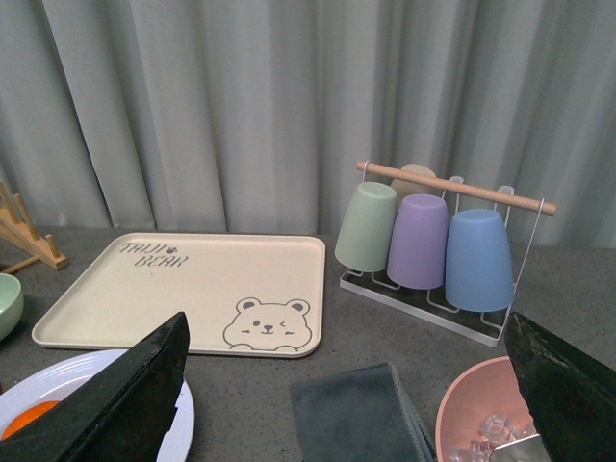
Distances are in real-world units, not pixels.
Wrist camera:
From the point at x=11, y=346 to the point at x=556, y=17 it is 87.2 cm.
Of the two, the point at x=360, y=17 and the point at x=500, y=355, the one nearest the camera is the point at x=500, y=355.
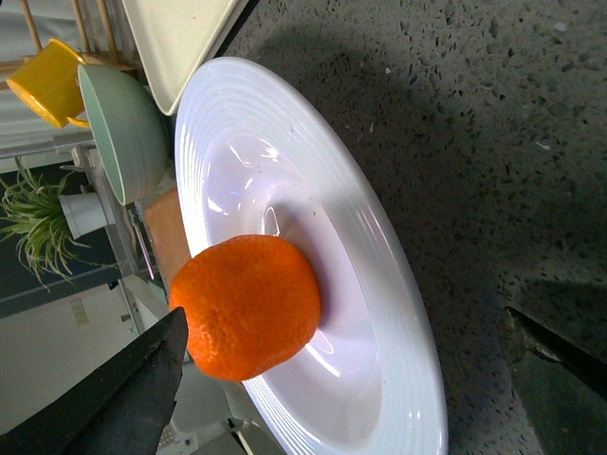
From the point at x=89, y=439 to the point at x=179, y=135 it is 17.0 cm.
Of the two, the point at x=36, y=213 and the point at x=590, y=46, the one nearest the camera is the point at x=590, y=46.
